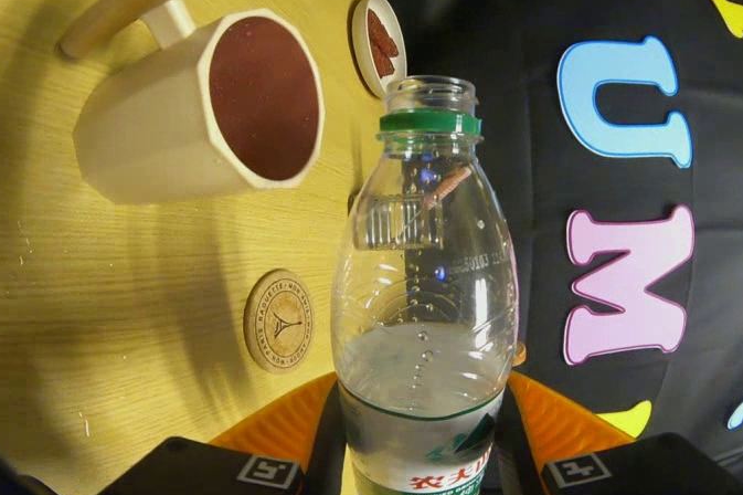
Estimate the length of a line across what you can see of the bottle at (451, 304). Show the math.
Real size ≈ 5.5 cm
Edges: (332, 304), (517, 304)
Size in pixels = 517 − 332 = 185 px
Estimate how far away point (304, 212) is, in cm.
34.0
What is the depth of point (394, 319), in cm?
9.6
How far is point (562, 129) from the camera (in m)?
0.642
